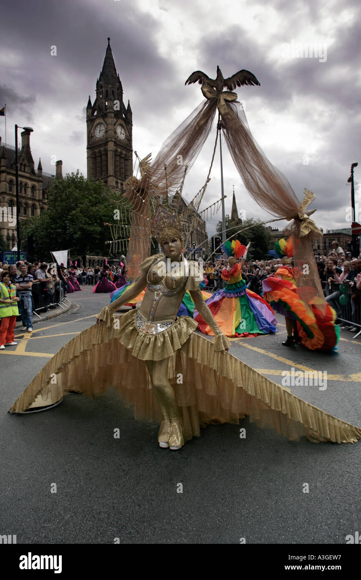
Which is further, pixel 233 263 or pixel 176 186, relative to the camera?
pixel 233 263

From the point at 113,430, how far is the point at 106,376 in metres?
0.58

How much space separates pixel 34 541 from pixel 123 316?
176cm

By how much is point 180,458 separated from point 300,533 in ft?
3.29

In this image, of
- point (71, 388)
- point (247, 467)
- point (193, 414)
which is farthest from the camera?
point (71, 388)

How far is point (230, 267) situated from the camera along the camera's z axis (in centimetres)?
802

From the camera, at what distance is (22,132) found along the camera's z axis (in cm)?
1726

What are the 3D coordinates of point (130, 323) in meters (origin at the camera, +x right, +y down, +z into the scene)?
(-0.47, 0.31, 2.99)

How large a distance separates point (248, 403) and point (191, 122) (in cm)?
285

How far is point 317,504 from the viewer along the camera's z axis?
81.3 inches

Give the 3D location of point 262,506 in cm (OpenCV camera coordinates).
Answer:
(53, 139, 205)

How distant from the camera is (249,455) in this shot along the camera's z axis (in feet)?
8.54

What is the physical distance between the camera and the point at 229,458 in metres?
2.56

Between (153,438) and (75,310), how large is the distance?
10.4m

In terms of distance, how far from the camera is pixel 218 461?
2521 millimetres

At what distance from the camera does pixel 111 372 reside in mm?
3333

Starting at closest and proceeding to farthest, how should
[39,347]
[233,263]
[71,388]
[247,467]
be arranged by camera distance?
[247,467]
[71,388]
[39,347]
[233,263]

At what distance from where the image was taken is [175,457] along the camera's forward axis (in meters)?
2.57

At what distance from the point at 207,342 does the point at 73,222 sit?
132 ft

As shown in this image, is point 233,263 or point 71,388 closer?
point 71,388

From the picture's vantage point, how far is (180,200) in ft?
9.80

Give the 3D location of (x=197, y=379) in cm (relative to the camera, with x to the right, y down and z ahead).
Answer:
(15, 78, 279)

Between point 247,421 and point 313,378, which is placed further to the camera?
point 313,378
